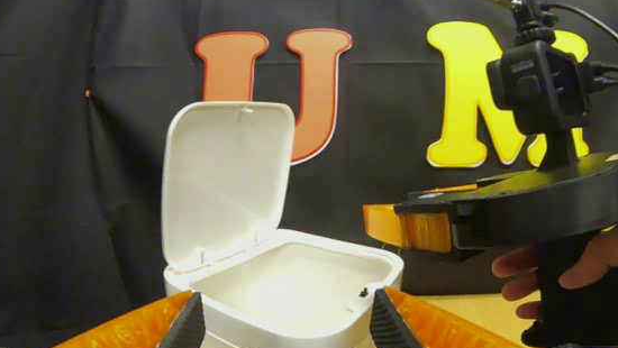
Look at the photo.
(1) How far does the camera sit from point (443, 62)?
Solution: around 582 mm
(2) Depth to point (584, 40), please.
Solution: around 513 mm
(3) Work out which of point (370, 14) and point (147, 220) is closer to the camera.
Solution: point (370, 14)
(4) Point (435, 176) nearer to the lens than point (523, 222)?
Solution: no
(5) Camera-to-point (53, 192) range?
Solution: around 621 mm
